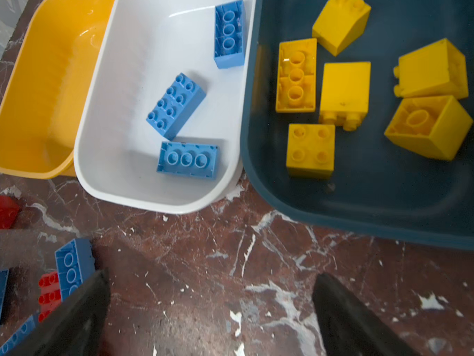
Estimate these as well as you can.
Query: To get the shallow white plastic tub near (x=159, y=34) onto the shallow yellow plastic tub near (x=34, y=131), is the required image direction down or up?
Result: down
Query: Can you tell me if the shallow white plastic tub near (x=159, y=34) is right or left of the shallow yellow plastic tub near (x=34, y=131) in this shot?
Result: right
